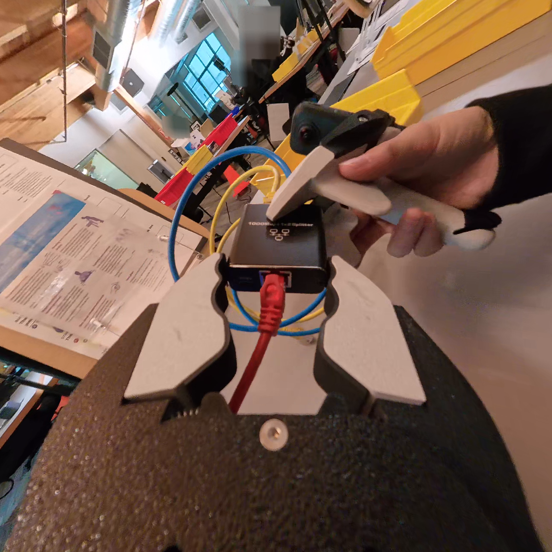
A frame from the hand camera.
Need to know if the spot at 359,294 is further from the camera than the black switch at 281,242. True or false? False.
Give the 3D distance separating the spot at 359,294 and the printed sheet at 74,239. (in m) Around 0.520 m.
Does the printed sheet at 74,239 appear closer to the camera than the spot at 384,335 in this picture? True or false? False.
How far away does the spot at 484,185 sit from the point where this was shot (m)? Around 0.161 m.
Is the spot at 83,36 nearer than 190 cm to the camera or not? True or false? False.
